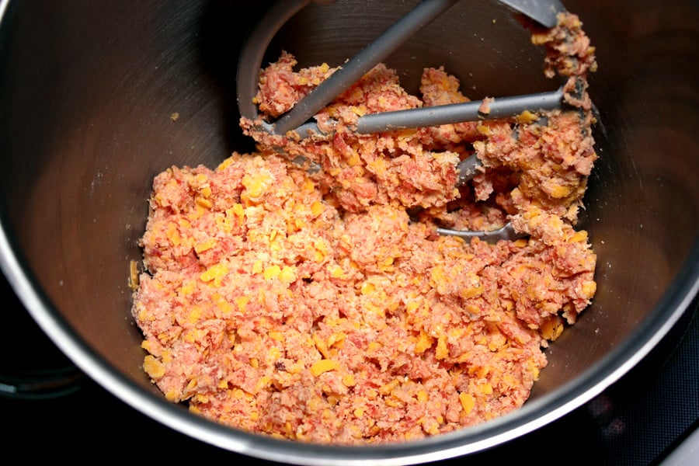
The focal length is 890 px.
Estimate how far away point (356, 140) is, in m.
0.30
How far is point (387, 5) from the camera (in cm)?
30.2
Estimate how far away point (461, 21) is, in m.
0.30
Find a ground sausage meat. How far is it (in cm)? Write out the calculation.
Pixel: (371, 262)
Endpoints: (144, 346), (589, 172)
Apparent size = sqrt((589 - 144)^2 + (346 - 172)^2) = 478 px
True size ≈ 16.0 cm
Distance from the camera = focal length * true size / apparent size = 890 * 16.0 / 478 = 29.8 cm
